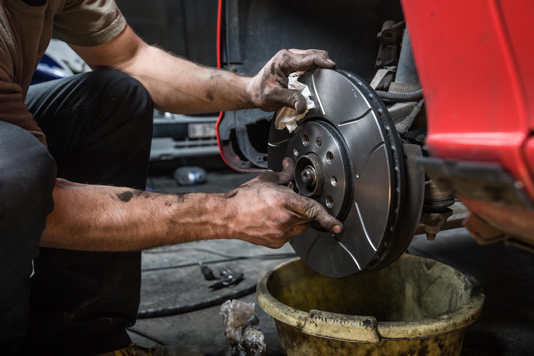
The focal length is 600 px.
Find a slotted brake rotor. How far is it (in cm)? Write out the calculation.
Pixel: (344, 173)
Opposite edges: (333, 70), (357, 272)
Span in pixels = sqrt((357 - 333)**2 + (272 - 70)**2) = 203 px
Real span ~ 29.2 cm
Depth = focal length * real span / span in pixels = 600 * 29.2 / 203 = 86.3 cm
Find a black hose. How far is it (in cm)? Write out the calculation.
Pixel: (195, 304)
Opposite edges: (137, 318), (254, 290)
Span in pixels = sqrt((254 - 137)**2 + (318 - 290)**2) = 120 px
Real span ~ 24.0 cm
Depth = focal length * real span / span in pixels = 600 * 24.0 / 120 = 120.0 cm
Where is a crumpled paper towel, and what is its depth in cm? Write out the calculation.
Pixel: (290, 112)
Opposite edges: (282, 129), (303, 72)
Span in pixels = sqrt((303 - 282)**2 + (129 - 72)**2) = 61 px
Real span ~ 9.9 cm
Depth = focal length * real span / span in pixels = 600 * 9.9 / 61 = 97.4 cm
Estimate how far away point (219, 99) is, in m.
1.127
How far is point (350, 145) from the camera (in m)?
0.861
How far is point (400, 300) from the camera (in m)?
1.113
